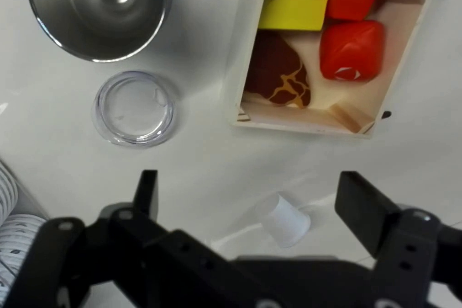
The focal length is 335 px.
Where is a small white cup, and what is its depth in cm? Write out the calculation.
Position in the image: (285, 223)
Endpoints: (264, 201), (301, 238)
Apparent size = √((301 − 264)² + (238 − 201)²) = 52 px
True size ≈ 5.9 cm
Distance = focal length × true size ÷ apparent size = 335 × 5.9 ÷ 52 = 38.0 cm
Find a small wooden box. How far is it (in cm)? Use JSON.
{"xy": [299, 121], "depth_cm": 31.0}
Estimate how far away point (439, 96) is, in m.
0.355
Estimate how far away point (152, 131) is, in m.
0.350
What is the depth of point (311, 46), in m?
0.314
